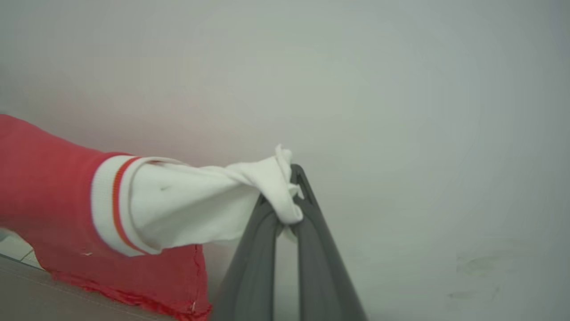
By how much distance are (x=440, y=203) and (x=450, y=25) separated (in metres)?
0.21

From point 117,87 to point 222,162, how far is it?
148mm

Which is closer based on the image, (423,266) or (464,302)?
(423,266)

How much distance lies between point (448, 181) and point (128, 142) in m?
0.42

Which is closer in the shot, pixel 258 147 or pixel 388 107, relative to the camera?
pixel 388 107

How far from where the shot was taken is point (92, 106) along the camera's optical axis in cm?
26.2

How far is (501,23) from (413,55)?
0.270 ft

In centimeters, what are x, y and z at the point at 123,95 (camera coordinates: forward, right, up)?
(25.2, -19.0, 7.4)

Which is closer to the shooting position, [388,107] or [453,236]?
[388,107]

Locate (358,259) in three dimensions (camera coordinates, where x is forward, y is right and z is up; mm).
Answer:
(352, 123, -167)

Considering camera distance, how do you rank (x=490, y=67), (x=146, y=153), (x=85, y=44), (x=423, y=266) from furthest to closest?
(x=423, y=266) → (x=146, y=153) → (x=85, y=44) → (x=490, y=67)

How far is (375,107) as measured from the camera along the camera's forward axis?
0.23 meters

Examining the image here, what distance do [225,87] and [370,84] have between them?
0.15 meters

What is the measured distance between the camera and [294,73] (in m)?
0.23

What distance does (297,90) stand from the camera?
0.768ft

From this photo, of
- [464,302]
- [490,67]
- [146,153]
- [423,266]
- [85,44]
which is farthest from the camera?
[464,302]

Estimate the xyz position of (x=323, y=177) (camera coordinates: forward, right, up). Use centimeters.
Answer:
(28.2, 5.2, -2.5)

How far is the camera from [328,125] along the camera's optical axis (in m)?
0.25

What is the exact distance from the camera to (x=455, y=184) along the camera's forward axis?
27.2 cm

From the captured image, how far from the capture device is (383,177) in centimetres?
27.5

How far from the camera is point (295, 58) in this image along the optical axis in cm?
21.9

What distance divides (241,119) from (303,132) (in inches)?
2.95

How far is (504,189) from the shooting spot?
269mm
